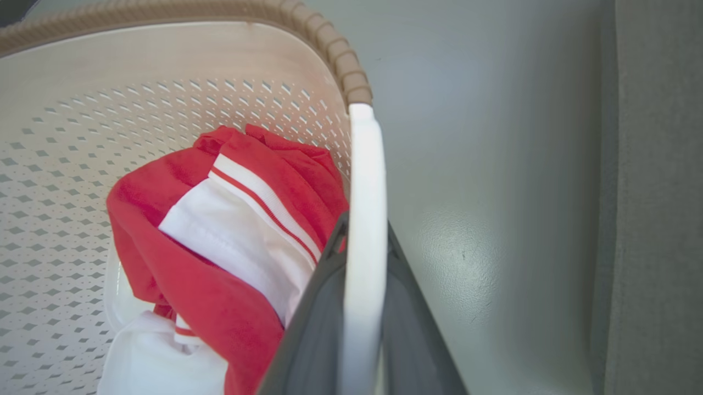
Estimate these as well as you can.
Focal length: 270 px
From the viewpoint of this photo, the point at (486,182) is 31.0cm away.
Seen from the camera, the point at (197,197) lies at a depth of 17.4cm.
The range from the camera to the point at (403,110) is 34.4cm.
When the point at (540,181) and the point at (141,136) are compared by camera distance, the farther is the point at (540,181).
